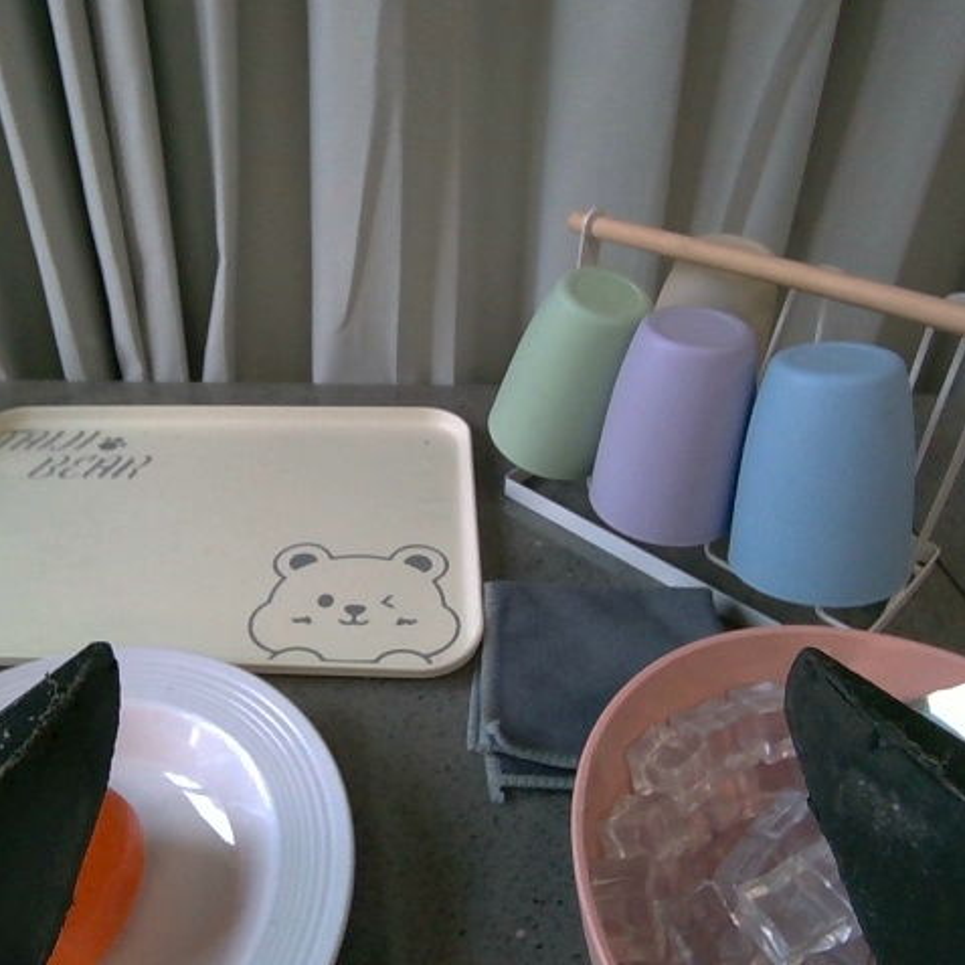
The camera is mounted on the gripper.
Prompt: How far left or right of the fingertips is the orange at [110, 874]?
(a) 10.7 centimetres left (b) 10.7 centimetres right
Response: a

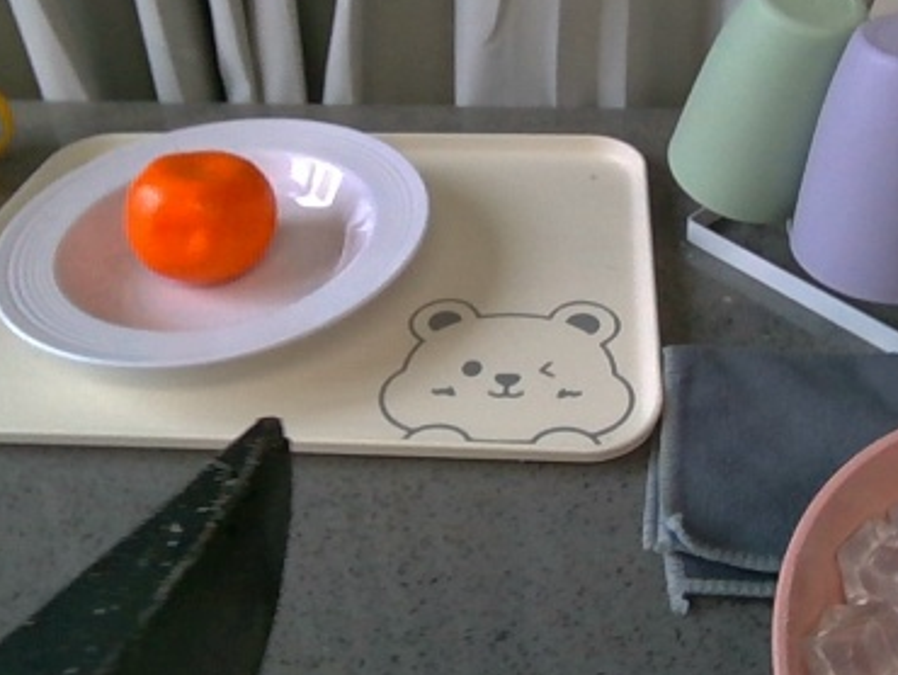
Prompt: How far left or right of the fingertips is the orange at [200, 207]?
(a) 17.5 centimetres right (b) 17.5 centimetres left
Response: b

